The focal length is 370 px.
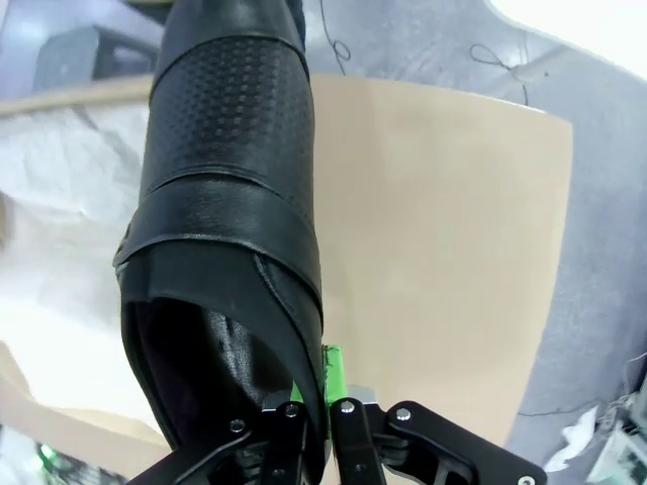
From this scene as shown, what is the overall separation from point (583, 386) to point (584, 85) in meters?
1.378

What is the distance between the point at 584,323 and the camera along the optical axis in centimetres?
130.3

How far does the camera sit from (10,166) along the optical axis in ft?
0.856

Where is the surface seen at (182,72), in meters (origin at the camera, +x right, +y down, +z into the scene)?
(-0.051, -0.066, 0.118)

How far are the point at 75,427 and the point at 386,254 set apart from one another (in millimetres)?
572

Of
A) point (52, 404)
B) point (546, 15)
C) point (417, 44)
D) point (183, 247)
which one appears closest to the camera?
point (183, 247)

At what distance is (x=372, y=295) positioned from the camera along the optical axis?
392 mm

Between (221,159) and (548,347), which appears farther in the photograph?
(548,347)

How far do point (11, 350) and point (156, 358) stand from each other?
1.531ft

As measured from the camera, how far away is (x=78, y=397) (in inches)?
16.17

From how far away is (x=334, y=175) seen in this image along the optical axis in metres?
0.365

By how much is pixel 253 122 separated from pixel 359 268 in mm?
286

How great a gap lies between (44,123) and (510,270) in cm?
52.2

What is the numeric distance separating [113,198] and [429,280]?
329mm

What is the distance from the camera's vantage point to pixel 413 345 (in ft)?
1.328

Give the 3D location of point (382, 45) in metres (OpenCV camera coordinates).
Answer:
(0.211, -0.708, 1.116)

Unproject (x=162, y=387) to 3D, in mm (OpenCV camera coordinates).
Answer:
(-55, 47, 113)

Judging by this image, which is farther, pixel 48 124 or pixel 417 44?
pixel 417 44

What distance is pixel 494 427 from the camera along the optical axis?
0.432 metres

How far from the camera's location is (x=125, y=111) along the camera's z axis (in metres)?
0.273

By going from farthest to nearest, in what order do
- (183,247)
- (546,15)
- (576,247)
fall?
(576,247), (546,15), (183,247)

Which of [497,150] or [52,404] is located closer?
[497,150]

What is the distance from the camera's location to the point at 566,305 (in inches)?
50.69
